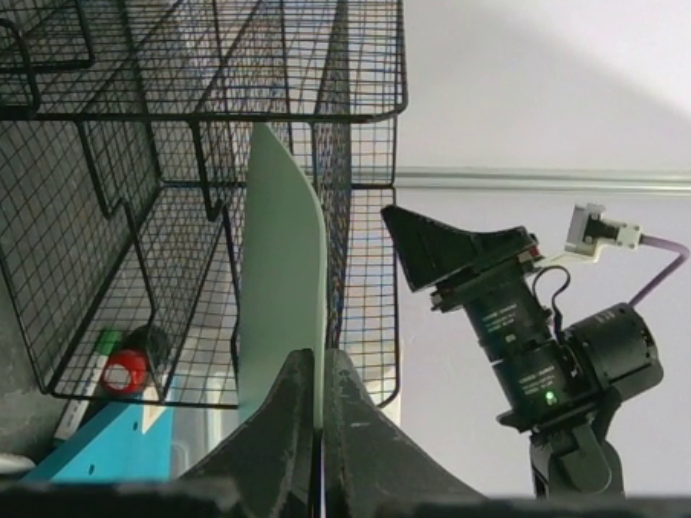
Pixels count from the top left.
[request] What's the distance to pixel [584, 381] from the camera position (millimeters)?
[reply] 537mm
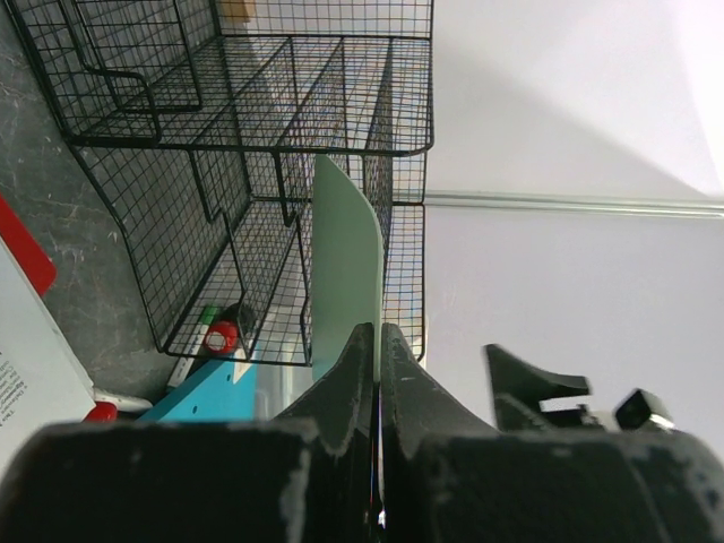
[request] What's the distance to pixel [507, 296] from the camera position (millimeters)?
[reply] 1004mm
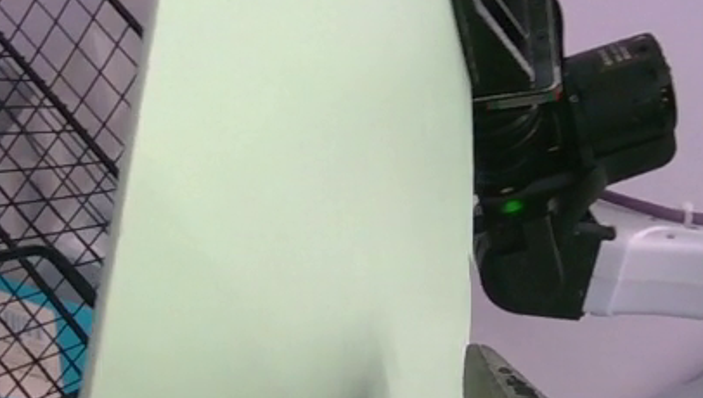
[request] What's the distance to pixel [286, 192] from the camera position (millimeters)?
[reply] 108mm
